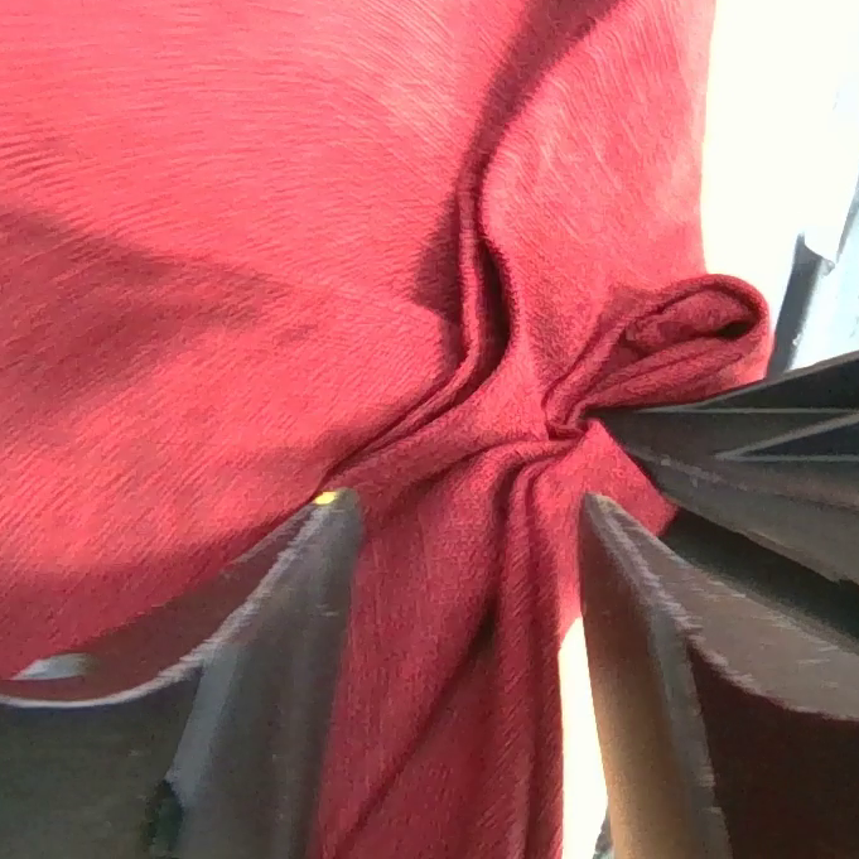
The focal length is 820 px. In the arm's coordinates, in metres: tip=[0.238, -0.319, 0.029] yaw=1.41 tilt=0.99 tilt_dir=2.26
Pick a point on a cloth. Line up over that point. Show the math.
Cloth: at (159, 239)
Spot straight below the gripper: (381, 490)
Gap right in the picture ~ -0.045 m
Gap up in the picture ~ 0.050 m
Picture right, in the arm's axes = (cos(yaw), sin(yaw)) = (cos(1.41), sin(1.41)) = (0.160, 0.987)
Picture up, in the arm's axes = (-sin(yaw), cos(yaw)) = (-0.987, 0.160)
Move = gap right * picture right + gap up * picture up = -0.045 * (0.160, 0.987) + 0.050 * (-0.987, 0.160) = (-0.057, -0.036) m
New position = tip + move = (0.238, -0.319) + (-0.057, -0.036) = (0.181, -0.355) m
Distance to move = sqrt((-0.057)**2 + (-0.036)**2) = 0.067 m
Lined up already (within 0.02 m)? 0.067 >= 0.02, so no
